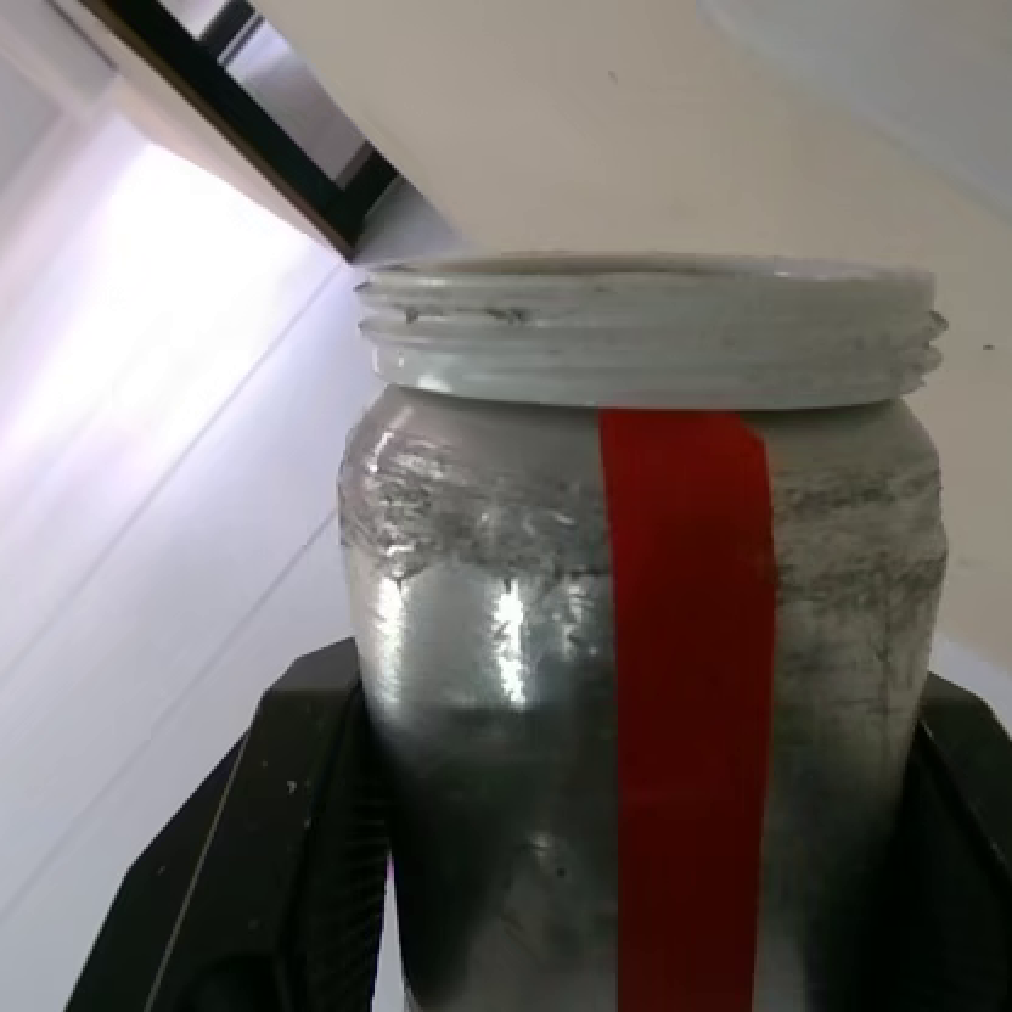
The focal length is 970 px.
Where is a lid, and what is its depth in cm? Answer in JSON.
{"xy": [543, 329], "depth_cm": 6.2}
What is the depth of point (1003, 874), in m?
0.062
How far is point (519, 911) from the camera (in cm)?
7.0
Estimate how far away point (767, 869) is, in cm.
6.6
